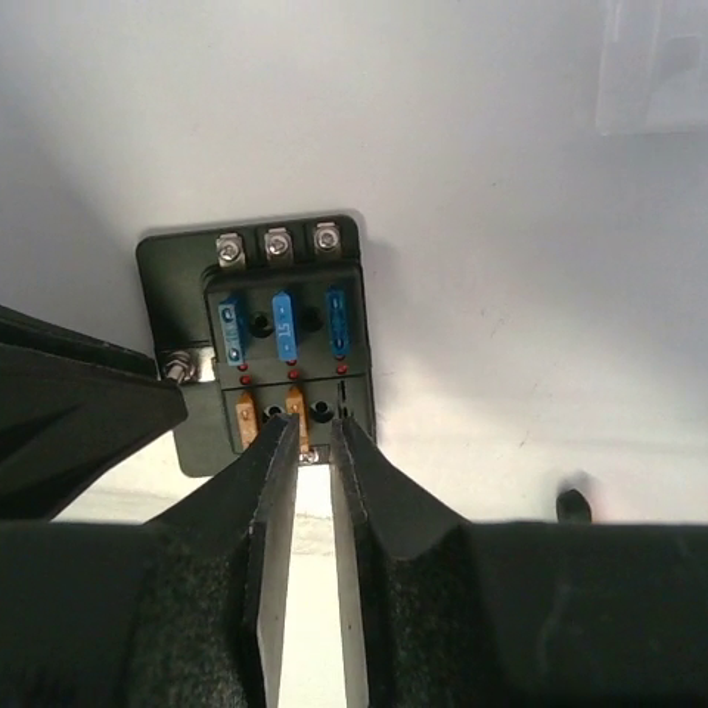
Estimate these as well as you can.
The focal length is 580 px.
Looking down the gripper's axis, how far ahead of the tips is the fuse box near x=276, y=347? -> 3 cm
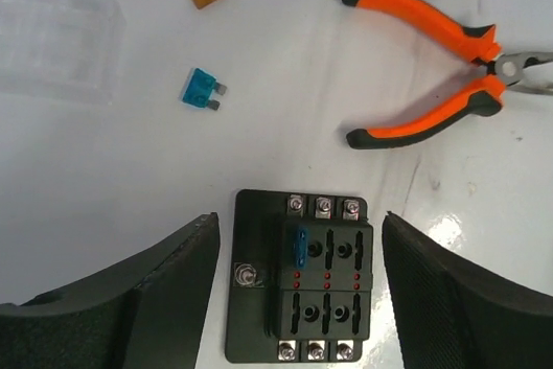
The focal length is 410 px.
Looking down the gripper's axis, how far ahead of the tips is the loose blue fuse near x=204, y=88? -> 9 cm
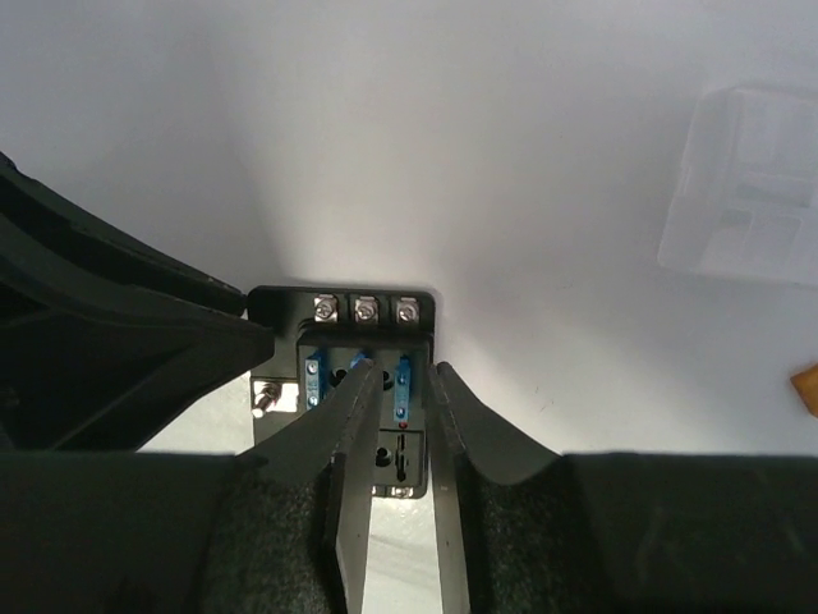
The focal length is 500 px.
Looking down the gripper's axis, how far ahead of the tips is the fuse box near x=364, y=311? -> 4 cm
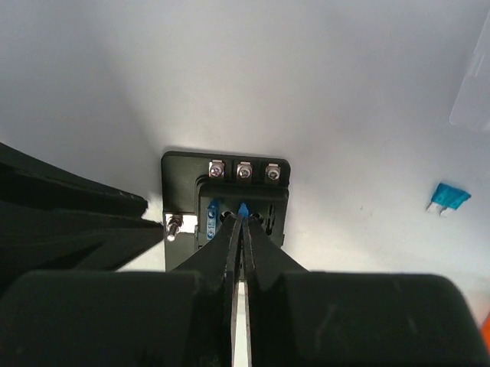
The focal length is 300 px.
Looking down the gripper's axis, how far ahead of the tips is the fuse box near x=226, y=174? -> 3 cm
